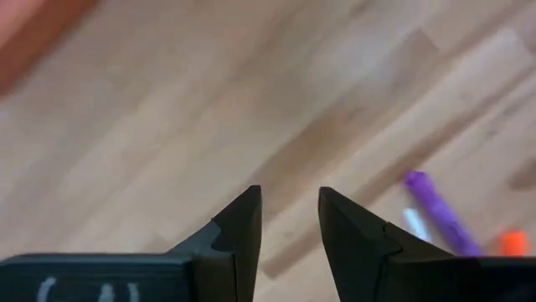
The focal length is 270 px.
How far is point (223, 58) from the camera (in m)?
0.217
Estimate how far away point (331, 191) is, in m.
0.102
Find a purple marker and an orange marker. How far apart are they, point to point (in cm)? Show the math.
Purple marker: at (420, 184), depth ≈ 21.8 cm
Orange marker: at (514, 242), depth ≈ 22.5 cm
Difference in the image plane ≈ 9.7 cm
Depth difference = 22.5 − 21.8 = 0.7 cm
Straight-line distance = √(difference in the image plane² + depth difference²) = √(9.7² + 0.7²) = 9.7 cm
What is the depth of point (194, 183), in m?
0.232
